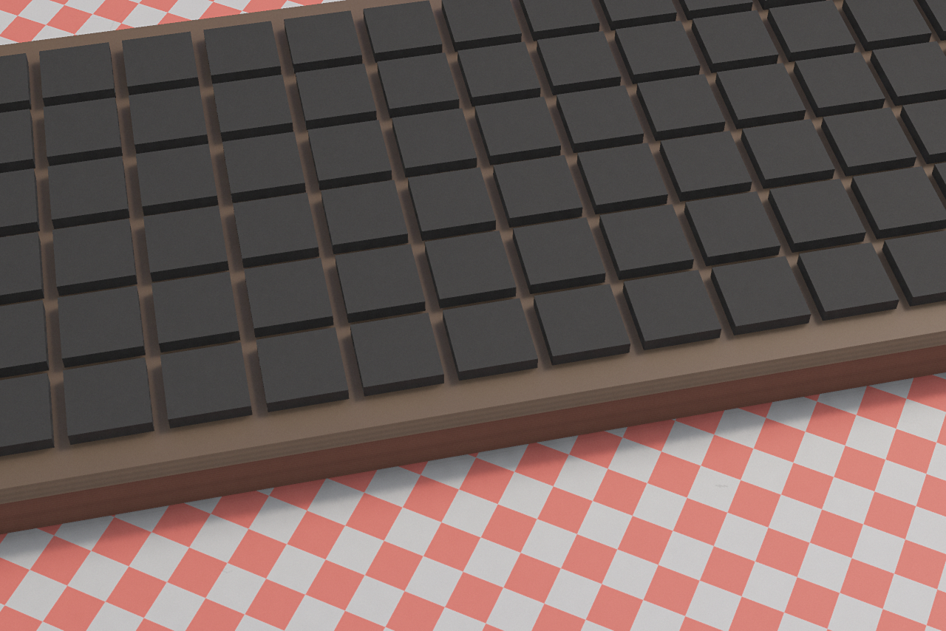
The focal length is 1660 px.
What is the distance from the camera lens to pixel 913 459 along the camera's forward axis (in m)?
0.34

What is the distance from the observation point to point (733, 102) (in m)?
0.38

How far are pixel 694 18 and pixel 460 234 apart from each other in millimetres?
87

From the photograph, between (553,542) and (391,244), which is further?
(391,244)

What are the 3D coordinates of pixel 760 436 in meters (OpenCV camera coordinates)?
(0.059, 0.025, 0.338)

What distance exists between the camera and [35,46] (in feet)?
1.28

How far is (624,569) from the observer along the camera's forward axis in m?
0.32

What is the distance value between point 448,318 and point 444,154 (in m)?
0.05

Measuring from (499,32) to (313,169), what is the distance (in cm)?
5.9

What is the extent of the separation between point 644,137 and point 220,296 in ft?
0.34

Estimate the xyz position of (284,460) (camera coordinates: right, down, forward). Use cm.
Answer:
(-3.6, 2.8, 32.0)

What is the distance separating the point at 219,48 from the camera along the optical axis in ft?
1.26

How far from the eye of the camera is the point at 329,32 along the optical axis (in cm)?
39.0

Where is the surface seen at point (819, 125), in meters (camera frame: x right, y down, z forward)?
(0.079, -0.043, 0.376)

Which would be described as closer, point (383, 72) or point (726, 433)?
point (726, 433)

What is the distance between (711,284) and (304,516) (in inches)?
3.81

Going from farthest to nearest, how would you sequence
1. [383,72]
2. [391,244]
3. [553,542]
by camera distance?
[383,72] > [391,244] > [553,542]

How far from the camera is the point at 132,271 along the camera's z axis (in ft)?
1.12

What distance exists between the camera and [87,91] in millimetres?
376

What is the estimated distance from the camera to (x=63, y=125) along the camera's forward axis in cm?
36.9

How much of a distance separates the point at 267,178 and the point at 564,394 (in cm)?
8.4

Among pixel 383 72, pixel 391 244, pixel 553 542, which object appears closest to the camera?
pixel 553 542
